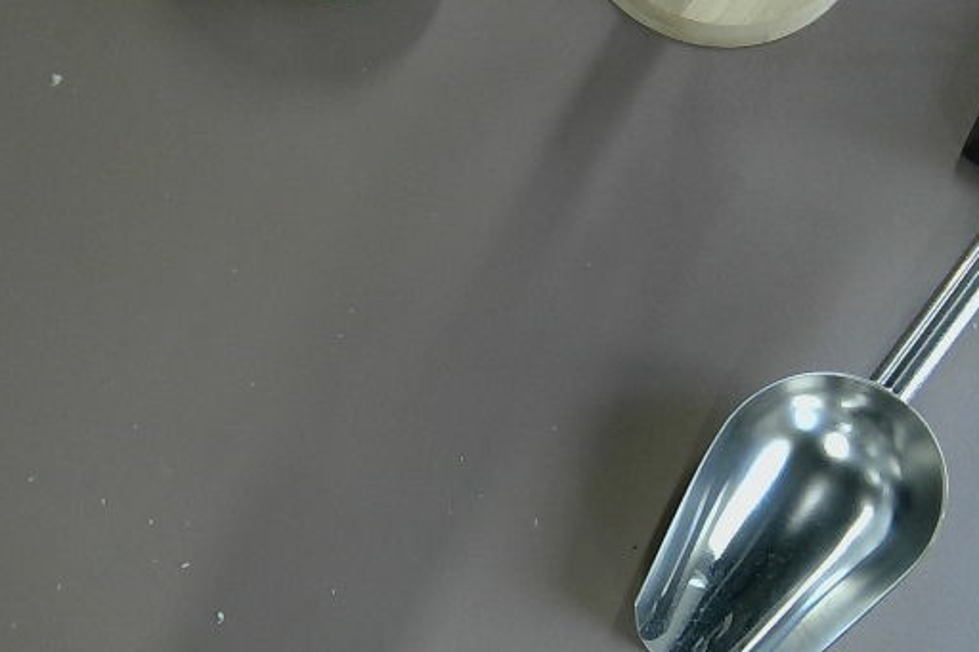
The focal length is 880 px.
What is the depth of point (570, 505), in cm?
39.5
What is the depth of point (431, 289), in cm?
40.4
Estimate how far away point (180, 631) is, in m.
0.38
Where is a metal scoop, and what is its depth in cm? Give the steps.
Position in the image: (798, 528)
Edge pixels: (787, 379), (935, 528)
Size in the image = √((935 - 787)² + (528 - 379)²) = 210 px
True size ≈ 8.6 cm
Depth = focal length · true size / size in the image = 880 · 8.6 / 210 = 36.0 cm
